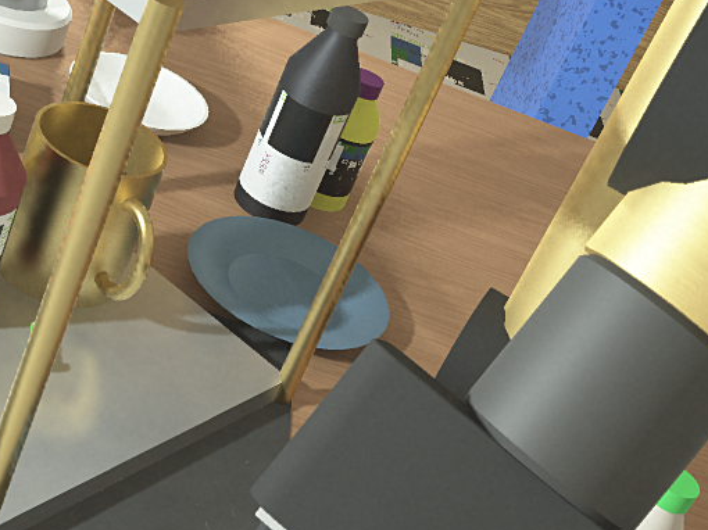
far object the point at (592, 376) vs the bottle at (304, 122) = bottle at (304, 122)
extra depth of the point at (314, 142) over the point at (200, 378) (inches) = 7.8
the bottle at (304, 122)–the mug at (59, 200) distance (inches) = 10.9
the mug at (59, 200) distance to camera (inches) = 35.3
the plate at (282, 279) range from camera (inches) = 43.1
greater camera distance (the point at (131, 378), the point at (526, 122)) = point at (526, 122)
